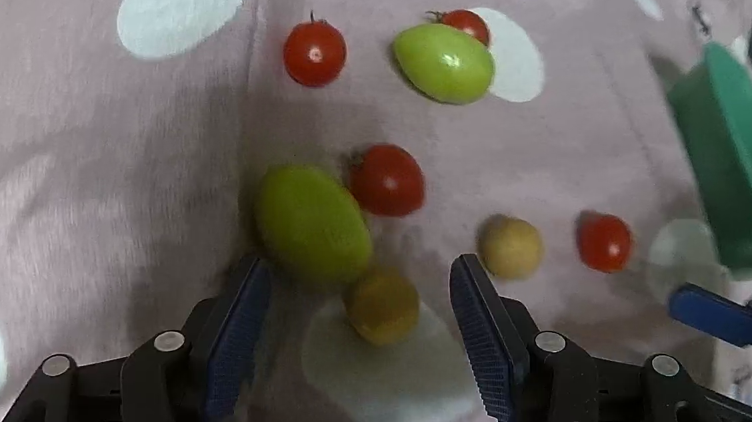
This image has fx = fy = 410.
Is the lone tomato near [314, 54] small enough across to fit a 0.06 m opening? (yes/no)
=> Yes.
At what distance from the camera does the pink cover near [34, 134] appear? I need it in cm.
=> 12.2
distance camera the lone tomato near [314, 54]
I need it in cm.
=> 16.7
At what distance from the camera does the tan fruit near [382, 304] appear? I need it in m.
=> 0.131
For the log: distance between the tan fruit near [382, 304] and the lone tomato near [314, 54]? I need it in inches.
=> 4.0
